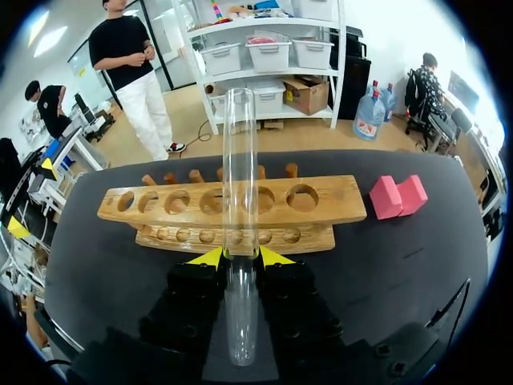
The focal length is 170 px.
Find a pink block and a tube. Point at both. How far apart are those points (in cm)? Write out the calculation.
Pink block: at (385, 196), depth ~ 14.8 cm
Tube: at (239, 140), depth ~ 9.6 cm
Gap across the image ~ 17.2 cm
Depth gap = 14.8 - 9.6 = 5.2 cm
Distance = sqrt(gap across the image**2 + depth gap**2) = sqrt(17.2**2 + 5.2**2) = 18.0 cm
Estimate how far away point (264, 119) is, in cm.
150.7
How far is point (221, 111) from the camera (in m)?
1.391
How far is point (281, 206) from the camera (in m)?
0.105
